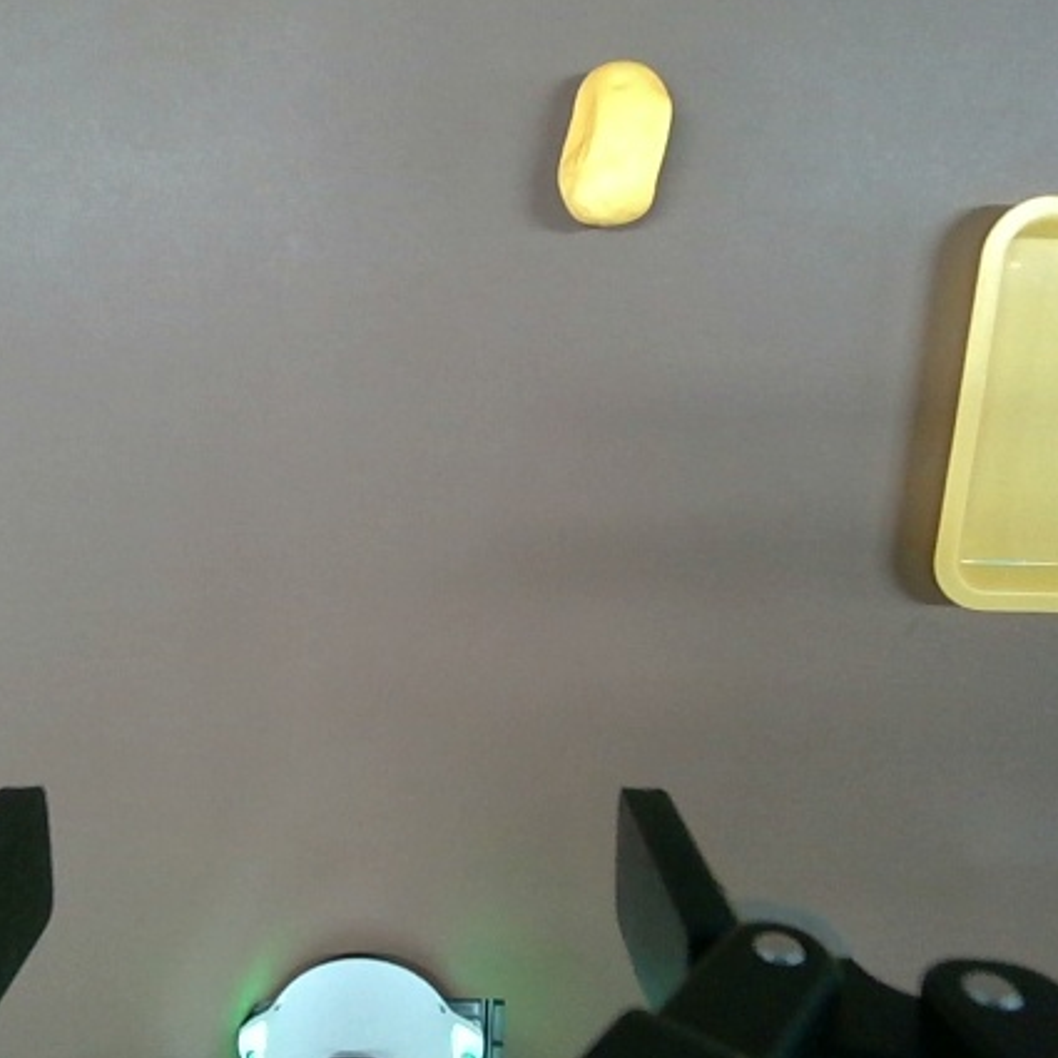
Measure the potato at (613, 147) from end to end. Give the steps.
True size ≈ 9.2 cm
Opposite edges: (594, 228), (635, 63)
Apparent size = √((635 − 594)² + (228 − 63)²) = 170 px
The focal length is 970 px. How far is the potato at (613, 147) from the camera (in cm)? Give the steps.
Depth = focal length × true size ÷ apparent size = 970 × 9.2 ÷ 170 = 52.5 cm
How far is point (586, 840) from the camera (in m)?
0.681
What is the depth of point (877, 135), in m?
0.579
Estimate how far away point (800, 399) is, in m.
0.613
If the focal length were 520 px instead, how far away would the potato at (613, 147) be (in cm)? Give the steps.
Depth = focal length × true size ÷ apparent size = 520 × 9.2 ÷ 170 = 28.1 cm
